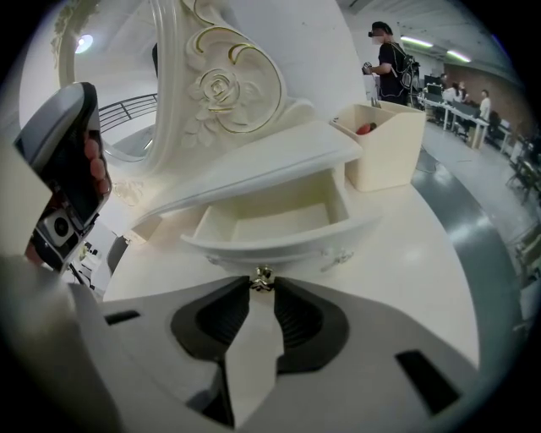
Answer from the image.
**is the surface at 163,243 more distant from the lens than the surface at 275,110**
yes

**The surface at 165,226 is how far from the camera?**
35.1 centimetres

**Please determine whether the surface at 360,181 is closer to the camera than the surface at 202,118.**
yes

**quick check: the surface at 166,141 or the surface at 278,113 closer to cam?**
the surface at 278,113

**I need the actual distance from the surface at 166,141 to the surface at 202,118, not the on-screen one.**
10.0 centimetres

